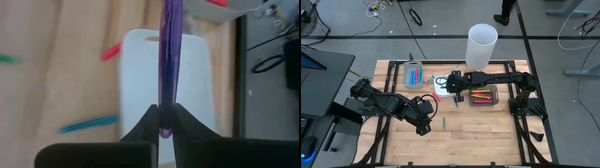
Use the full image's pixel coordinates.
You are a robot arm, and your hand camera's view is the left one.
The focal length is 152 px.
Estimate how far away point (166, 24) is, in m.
0.078
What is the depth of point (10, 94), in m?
0.207
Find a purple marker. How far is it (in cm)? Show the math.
Location: (167, 65)
Opposite edges: (158, 68), (179, 69)
Apparent size = √((179 − 158)² + (69 − 68)²) = 21 px
True size ≈ 1.2 cm
Depth = focal length × true size / apparent size = 152 × 1.2 / 21 = 8.7 cm
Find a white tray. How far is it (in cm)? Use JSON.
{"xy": [191, 93], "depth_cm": 27.4}
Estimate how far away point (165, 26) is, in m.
0.078
